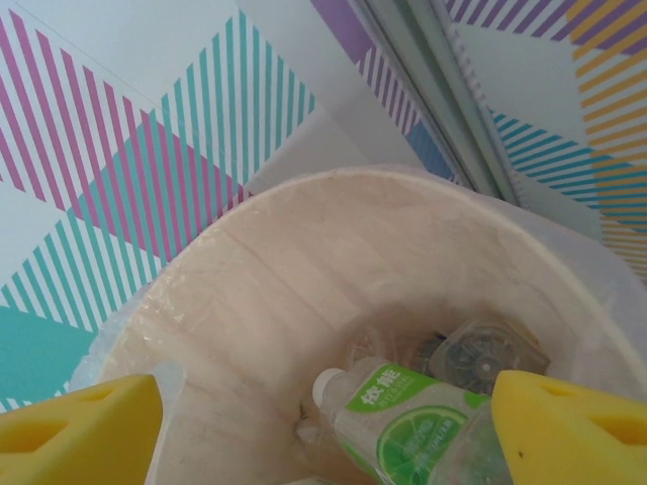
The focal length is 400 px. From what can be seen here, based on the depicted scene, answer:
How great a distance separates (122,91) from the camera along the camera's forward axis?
24.0 centimetres

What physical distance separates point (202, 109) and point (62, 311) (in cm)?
19.0

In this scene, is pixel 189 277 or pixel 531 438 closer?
pixel 531 438

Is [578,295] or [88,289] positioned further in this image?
[88,289]

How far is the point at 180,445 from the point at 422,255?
0.197 metres

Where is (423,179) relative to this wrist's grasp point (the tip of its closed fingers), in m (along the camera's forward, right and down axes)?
(0.058, 0.038, -0.060)

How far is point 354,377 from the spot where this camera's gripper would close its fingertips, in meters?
0.166

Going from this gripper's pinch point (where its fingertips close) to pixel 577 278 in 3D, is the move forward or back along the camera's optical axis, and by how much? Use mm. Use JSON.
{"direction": "forward", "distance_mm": 17}

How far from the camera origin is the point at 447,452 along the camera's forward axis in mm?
166

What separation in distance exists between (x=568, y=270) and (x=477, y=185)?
30.6 centimetres

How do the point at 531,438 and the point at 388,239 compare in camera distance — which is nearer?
the point at 531,438

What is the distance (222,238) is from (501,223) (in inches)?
6.26

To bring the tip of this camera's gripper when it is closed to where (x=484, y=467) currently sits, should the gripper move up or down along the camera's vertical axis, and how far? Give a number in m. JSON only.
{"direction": "down", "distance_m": 0.054}

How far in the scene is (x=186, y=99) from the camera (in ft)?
0.852

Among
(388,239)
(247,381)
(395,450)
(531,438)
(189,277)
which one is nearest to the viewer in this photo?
(531,438)

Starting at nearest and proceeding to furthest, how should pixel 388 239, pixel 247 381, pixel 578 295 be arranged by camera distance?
pixel 578 295, pixel 388 239, pixel 247 381

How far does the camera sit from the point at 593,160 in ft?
0.871

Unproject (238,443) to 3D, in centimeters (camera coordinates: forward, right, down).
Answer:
(29.3, -6.0, 14.8)

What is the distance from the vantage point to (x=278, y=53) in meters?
0.269

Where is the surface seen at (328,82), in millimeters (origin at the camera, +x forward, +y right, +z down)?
(296, 7, -121)

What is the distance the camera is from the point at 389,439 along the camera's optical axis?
189mm

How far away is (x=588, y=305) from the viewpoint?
0.108m

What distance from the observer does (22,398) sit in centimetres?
33.3

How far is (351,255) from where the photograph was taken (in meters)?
0.247

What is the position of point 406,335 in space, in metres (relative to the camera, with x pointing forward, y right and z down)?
(0.308, 0.069, 0.072)

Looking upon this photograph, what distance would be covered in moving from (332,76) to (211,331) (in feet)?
0.670

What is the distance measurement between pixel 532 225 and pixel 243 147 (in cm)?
22.1
